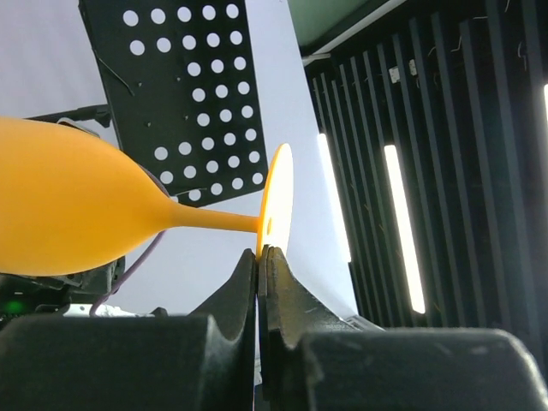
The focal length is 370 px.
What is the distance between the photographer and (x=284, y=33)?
3.068 feet

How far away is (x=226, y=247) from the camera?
0.926 metres

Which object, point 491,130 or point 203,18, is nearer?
point 203,18

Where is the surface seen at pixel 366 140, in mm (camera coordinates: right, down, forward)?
(662, -466, 2686)

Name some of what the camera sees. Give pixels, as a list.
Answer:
- orange wine glass (23,205)

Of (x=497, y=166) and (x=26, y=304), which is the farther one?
(x=497, y=166)

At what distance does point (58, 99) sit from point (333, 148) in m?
2.544

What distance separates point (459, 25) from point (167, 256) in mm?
1732

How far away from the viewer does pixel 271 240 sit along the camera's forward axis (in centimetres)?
15.1

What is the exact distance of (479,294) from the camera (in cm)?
205.7

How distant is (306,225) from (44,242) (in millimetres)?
850

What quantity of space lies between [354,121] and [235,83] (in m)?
2.221

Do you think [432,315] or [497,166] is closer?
[497,166]

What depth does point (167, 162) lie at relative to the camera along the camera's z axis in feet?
2.098

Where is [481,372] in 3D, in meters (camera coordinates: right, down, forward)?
(0.017, 0.014, 0.031)

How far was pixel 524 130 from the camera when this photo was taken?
1.637 m

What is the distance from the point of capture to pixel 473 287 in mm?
2102

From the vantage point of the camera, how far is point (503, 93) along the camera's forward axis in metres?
1.620
